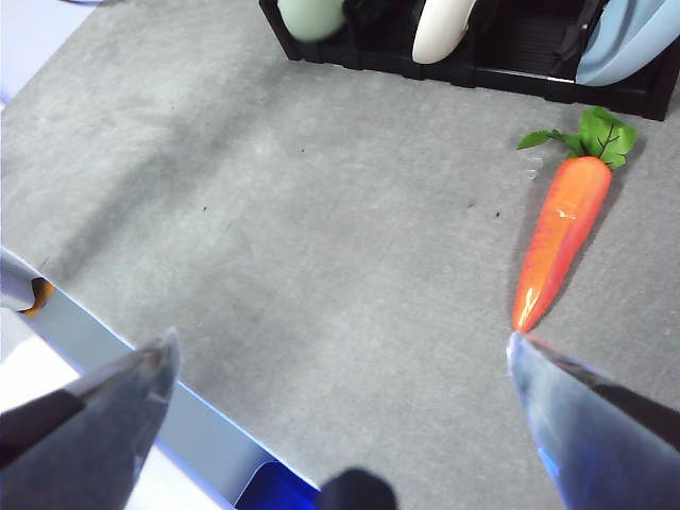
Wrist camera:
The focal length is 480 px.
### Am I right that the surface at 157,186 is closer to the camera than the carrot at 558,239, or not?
no

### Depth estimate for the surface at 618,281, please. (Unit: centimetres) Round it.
about 34 cm

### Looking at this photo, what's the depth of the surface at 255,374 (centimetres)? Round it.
about 40 cm

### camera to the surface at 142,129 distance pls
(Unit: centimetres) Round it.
about 60 cm

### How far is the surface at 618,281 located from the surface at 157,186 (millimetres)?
about 465 mm

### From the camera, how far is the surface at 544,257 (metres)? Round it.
about 0.34 m

